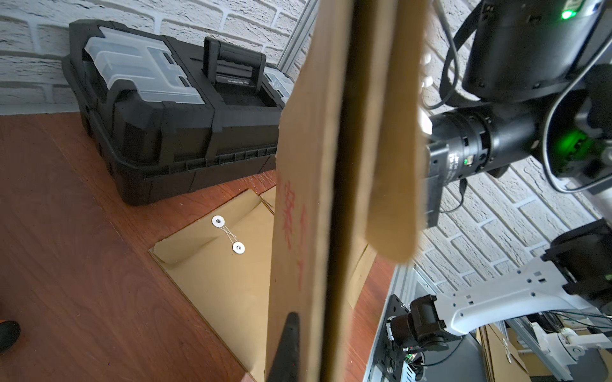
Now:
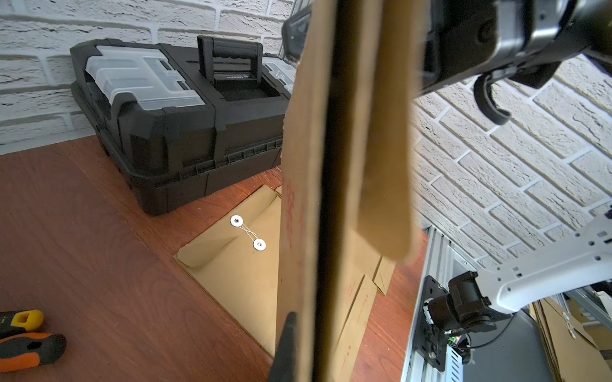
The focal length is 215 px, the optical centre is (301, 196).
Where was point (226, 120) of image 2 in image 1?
[223, 122]
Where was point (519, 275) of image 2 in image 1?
[471, 303]
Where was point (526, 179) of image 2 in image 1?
[484, 217]
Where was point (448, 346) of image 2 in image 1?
[405, 362]
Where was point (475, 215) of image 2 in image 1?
[439, 243]
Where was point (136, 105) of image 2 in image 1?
[135, 94]
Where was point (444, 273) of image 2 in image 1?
[407, 294]
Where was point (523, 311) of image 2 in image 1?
[471, 335]
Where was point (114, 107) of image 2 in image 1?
[112, 93]
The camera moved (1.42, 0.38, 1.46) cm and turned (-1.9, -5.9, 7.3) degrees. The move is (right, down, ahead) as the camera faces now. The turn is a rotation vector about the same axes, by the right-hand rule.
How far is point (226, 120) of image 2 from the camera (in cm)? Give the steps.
Match in image 1: (223, 122)
Lens distortion: small
Corrected for the turn = (223, 122) rotated by (1.9, 5.9, -7.3) degrees = (238, 126)
Parallax in x = 238 - 226 = 12 px
Pixels from centre = 238 - 301 = -63 px
Depth = (focal length * move right - pixels from centre * move ahead) / parallax = (215 * 1.42 - (-63) * 1.46) / 12 = (305.3 - (-91.98)) / 12 = 397.28 / 12 = 33.1 cm
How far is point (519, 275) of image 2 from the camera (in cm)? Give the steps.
Match in image 1: (471, 303)
Lens distortion: small, but non-square pixels can throw off triangulation
Depth by eye: about 34.2 cm
